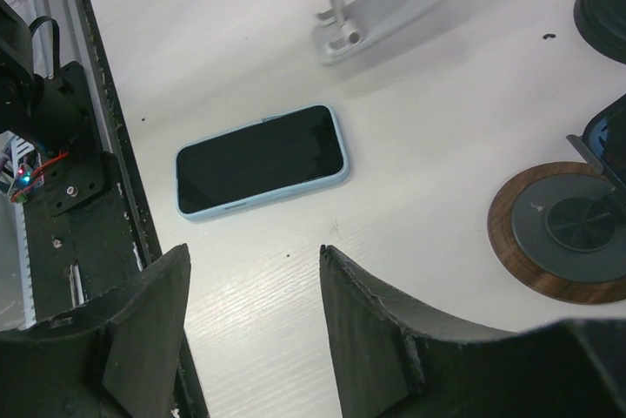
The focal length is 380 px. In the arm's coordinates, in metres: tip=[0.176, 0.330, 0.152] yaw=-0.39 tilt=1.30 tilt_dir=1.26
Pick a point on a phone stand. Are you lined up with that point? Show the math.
Phone stand: at (356, 23)
Where the gripper would land if lowered vertically: (313, 306)
Offset right in the picture ≈ 0.055 m
Offset up in the picture ≈ 0.193 m
Picture right, in the arm's axes = (cos(yaw), sin(yaw)) = (cos(-0.39), sin(-0.39)) = (0.925, -0.380)
Picture up, in the arm's axes = (-sin(yaw), cos(yaw)) = (0.380, 0.925)
Move = offset right * picture right + offset up * picture up = 0.055 * (0.925, -0.380) + 0.193 * (0.380, 0.925) = (0.124, 0.158) m
Target = tip + move = (0.176, 0.330) + (0.124, 0.158) = (0.300, 0.488) m
Length of the move = sqrt(0.124^2 + 0.158^2) = 0.201 m
Lined up (within 0.02 m)? 0.201 >= 0.02, so no
